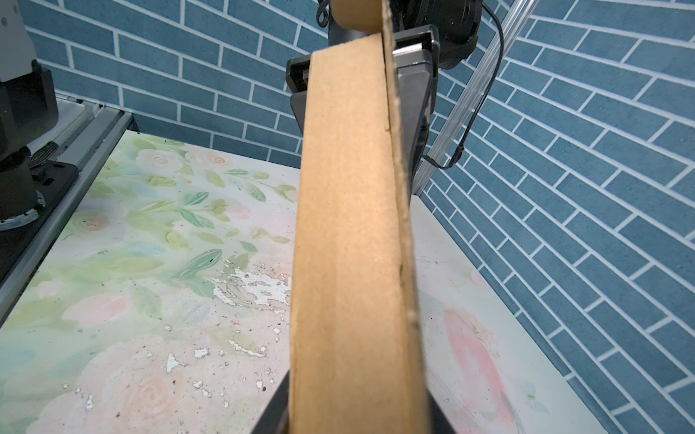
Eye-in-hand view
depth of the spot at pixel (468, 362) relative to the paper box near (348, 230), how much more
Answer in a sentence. With the paper box near (348, 230) set to zero depth, the spot at pixel (468, 362) sits at 11.6 inches.
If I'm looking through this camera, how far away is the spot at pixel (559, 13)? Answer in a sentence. The spot at pixel (559, 13) appears at a camera distance of 22.4 inches.
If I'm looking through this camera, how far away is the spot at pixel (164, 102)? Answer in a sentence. The spot at pixel (164, 102) lies at roughly 20.6 inches from the camera.
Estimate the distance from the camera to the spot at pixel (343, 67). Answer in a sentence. The depth of the spot at pixel (343, 67) is 5.1 inches.
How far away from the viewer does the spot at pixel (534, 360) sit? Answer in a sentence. The depth of the spot at pixel (534, 360) is 17.5 inches.
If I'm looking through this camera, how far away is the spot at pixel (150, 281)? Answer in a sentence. From the viewpoint of this photo, the spot at pixel (150, 281) is 11.2 inches away.
